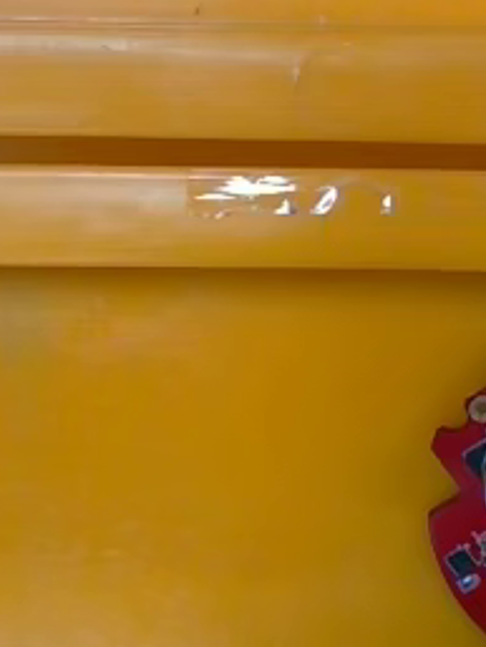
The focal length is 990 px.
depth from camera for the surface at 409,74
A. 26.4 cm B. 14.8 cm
B.
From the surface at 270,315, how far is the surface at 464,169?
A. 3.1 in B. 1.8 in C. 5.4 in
A.
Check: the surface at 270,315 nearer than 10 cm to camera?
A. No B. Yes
A.
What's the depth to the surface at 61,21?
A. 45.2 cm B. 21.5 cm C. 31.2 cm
B.
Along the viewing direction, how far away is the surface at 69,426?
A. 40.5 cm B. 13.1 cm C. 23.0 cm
C.
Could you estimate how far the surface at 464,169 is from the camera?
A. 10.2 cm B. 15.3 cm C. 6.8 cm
B.
